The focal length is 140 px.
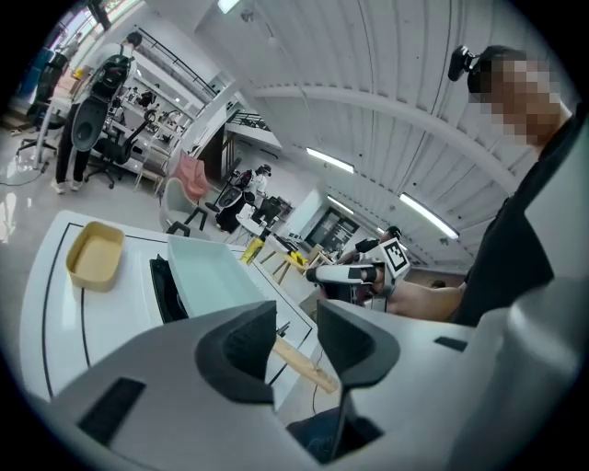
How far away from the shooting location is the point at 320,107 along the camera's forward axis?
1.913 metres

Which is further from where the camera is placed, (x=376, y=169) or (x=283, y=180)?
(x=283, y=180)

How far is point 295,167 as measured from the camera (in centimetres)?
467.6

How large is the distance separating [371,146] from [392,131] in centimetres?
59.7

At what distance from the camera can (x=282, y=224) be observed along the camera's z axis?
466.9cm

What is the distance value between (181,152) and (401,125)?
3.338 meters

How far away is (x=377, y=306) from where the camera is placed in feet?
0.686

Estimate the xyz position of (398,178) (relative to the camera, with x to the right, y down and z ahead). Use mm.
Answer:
(1969, -1093, 2171)

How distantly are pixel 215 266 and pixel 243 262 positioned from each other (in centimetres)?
28.7

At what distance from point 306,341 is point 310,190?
14.803 ft

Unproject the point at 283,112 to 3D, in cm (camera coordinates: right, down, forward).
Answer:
(-26.1, -289.6, 264.3)

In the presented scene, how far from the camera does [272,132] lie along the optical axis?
3398 millimetres

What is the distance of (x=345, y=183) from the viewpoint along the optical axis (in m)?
4.026

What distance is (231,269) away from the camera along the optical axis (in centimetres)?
32.6

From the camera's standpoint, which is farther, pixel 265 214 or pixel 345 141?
pixel 265 214

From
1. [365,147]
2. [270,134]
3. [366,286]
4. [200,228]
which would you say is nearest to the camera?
[366,286]

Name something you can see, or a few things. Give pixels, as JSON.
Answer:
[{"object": "handle", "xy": [304, 362]}]

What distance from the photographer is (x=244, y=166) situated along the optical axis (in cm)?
519.4
